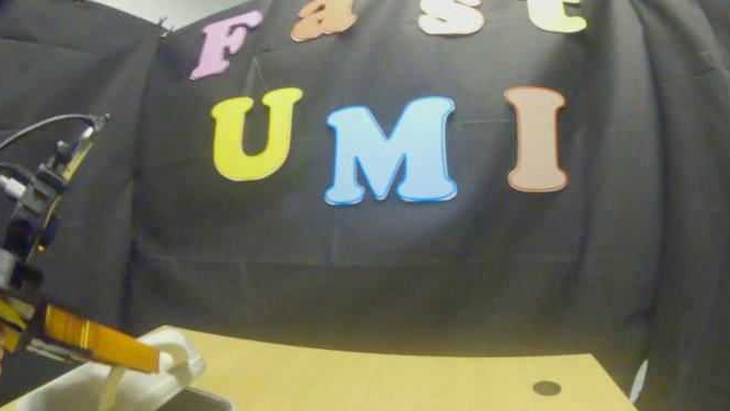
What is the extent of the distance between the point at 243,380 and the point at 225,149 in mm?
677

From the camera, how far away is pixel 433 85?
78.6 cm

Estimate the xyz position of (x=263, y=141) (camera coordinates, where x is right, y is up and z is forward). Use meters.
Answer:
(-0.272, 0.199, 0.898)

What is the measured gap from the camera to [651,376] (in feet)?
1.607

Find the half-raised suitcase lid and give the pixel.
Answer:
(83,407)

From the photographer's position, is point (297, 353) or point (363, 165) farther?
point (363, 165)

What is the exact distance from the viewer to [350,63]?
864 mm

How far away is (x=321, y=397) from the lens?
49.7cm

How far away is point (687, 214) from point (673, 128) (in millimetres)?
223

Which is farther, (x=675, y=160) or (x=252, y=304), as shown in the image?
(x=252, y=304)

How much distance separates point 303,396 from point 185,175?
78.3 centimetres

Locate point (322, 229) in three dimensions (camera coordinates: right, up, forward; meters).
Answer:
(-0.100, -0.061, 0.819)

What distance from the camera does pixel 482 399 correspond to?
1.476ft

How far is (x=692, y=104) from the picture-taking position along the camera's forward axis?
1.496 feet

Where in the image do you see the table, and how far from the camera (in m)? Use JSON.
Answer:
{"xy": [422, 407], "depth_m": 0.450}

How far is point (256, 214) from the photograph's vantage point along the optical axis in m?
0.875

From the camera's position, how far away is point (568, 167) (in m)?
0.669

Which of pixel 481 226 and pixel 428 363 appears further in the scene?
pixel 481 226

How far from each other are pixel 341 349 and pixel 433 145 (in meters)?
0.582
